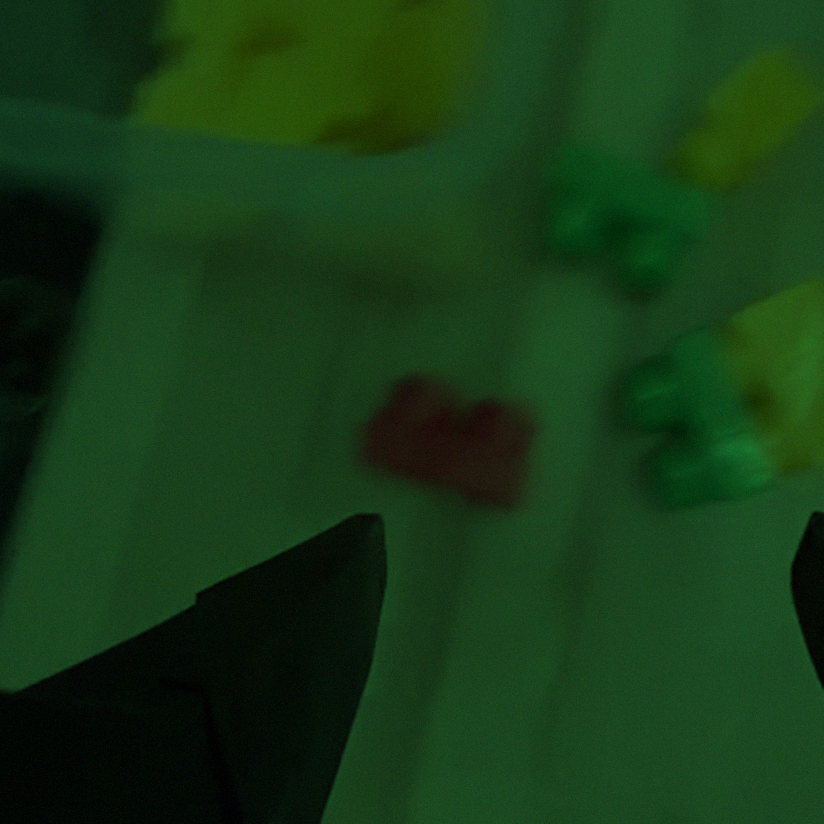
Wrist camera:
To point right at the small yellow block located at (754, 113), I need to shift 74 mm right and 64 mm up.
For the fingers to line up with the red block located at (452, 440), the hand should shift 37 mm left.
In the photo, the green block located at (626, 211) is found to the right of the gripper.
